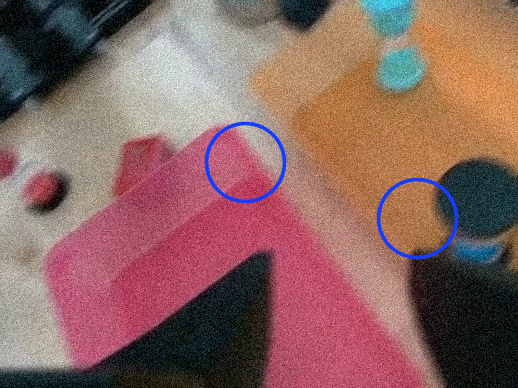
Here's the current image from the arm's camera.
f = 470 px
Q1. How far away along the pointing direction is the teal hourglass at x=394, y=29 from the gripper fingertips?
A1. 28.2 centimetres.

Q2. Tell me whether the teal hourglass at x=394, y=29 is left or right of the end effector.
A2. Right.

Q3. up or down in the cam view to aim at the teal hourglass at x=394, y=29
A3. Up.

